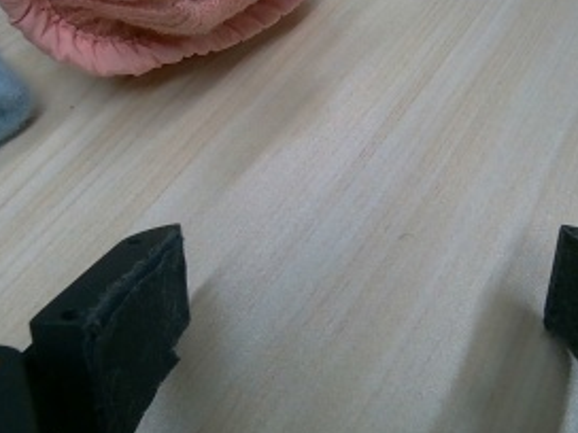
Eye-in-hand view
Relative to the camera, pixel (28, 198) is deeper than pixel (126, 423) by 5.7 cm.
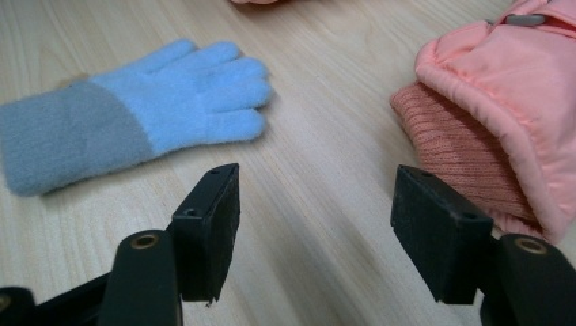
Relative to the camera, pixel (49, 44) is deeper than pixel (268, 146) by 4.2 cm.
